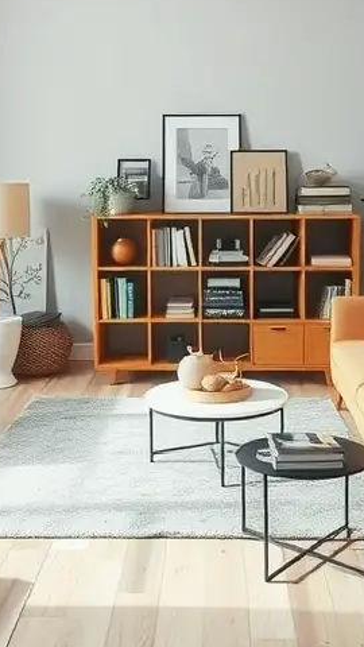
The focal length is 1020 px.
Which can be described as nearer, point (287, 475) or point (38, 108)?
point (287, 475)

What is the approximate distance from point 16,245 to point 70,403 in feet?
4.44

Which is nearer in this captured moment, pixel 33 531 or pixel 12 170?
pixel 33 531

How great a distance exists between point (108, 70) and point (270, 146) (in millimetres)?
1092

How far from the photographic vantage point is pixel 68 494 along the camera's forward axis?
12.8 ft

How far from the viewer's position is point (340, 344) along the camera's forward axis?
515 centimetres

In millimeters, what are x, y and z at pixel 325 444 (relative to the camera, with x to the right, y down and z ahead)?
(443, 370, 3159)

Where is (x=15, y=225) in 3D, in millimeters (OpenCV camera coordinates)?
(-940, -554, 5748)

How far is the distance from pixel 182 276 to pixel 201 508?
2759 mm

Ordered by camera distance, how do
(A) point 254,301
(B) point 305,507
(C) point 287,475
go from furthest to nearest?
(A) point 254,301 → (B) point 305,507 → (C) point 287,475

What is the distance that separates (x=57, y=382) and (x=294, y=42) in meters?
2.48

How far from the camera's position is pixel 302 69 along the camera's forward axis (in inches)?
240

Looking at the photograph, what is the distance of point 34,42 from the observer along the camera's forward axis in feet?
20.2

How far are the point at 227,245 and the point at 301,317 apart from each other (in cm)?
64

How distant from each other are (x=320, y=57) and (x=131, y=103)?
118 centimetres

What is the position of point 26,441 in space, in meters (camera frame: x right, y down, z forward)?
(-0.70, 0.53, 4.66)

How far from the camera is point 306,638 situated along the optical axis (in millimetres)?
2710

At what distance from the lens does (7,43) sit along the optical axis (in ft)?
20.3

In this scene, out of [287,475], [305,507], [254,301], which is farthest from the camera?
[254,301]

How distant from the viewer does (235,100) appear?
242 inches

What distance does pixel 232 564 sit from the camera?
3220 millimetres

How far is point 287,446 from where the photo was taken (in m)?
3.12

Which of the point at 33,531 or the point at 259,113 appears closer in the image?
the point at 33,531
